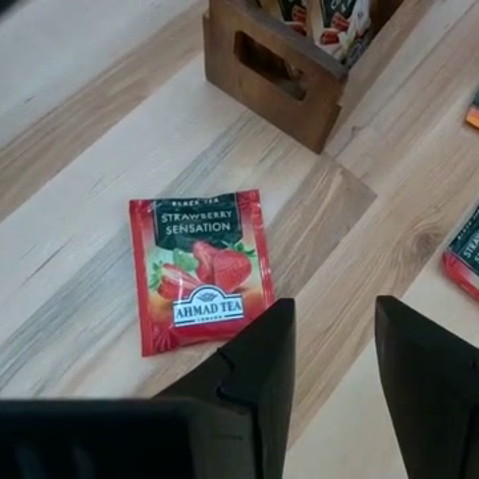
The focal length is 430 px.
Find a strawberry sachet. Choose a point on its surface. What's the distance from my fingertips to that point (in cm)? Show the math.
Where the fingertips would meet: pixel (339, 318), depth: about 11.0 cm
Strawberry sachet: pixel (198, 266), depth: about 20.8 cm
Forward = object depth - fingertip depth = 20.8 - 11.0 = 9.8 cm
Right of the fingertips: about -5.8 cm
Down from the fingertips: about -0.8 cm
Straight-line distance = sqrt(forward^2 + right^2 + down^2) = sqrt(9.8^2 + (-5.8)^2 + (-0.8)^2) = 11.4 cm
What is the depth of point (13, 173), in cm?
21.1
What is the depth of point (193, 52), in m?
0.24
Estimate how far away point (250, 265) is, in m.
0.21
